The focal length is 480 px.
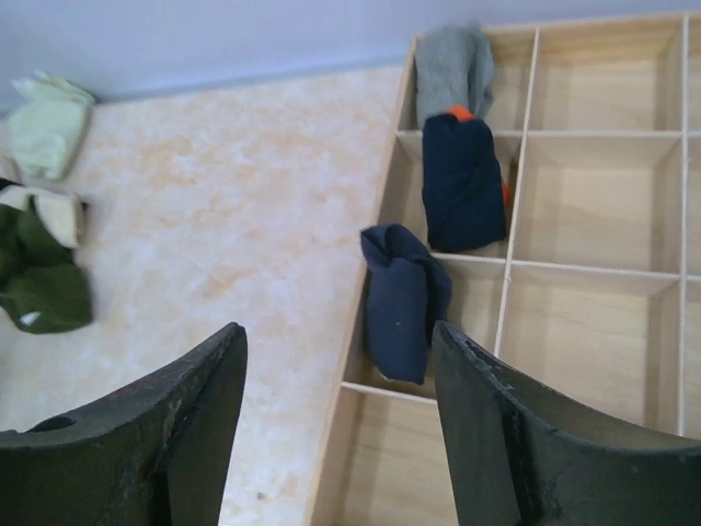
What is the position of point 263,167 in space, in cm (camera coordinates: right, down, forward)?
(-9.6, -10.5, 52.0)

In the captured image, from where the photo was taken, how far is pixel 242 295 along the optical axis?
1.541ft

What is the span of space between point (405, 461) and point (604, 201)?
0.262 metres

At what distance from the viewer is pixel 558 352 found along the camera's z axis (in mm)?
355

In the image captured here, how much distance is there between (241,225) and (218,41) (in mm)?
228

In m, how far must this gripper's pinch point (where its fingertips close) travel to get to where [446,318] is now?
0.232

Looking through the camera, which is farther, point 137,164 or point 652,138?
point 137,164

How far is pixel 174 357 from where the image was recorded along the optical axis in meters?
0.470

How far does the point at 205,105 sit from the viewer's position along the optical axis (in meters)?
0.586

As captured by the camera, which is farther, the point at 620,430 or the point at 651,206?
the point at 651,206

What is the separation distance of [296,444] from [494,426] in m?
0.343

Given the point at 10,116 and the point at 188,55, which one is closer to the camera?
the point at 188,55

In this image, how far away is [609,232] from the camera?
14.67 inches

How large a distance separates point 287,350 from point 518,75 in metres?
0.336

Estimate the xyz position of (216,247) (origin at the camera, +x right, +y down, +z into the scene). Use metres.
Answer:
(-0.142, -0.017, 0.502)

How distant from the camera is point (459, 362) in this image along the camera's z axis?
115 mm

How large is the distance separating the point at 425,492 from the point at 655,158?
1.031 ft

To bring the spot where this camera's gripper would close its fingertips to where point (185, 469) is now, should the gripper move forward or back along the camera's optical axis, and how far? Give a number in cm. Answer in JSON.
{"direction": "back", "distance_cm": 5.8}

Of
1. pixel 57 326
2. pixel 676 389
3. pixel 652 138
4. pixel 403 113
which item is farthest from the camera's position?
pixel 57 326

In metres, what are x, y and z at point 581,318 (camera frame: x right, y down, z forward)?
(0.175, 0.042, 0.358)

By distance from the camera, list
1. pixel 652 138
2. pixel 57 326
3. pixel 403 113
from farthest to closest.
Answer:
pixel 57 326
pixel 403 113
pixel 652 138

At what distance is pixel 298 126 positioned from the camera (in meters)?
0.524

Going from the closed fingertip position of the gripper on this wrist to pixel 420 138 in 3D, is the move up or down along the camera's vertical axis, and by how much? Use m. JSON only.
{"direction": "up", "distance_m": 0.130}

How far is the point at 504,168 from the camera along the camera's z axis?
0.406 meters

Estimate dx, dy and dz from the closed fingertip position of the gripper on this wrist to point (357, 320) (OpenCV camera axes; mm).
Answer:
(9, 23, 221)

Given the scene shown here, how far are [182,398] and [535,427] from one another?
2.47 inches

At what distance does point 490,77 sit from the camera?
0.417 meters
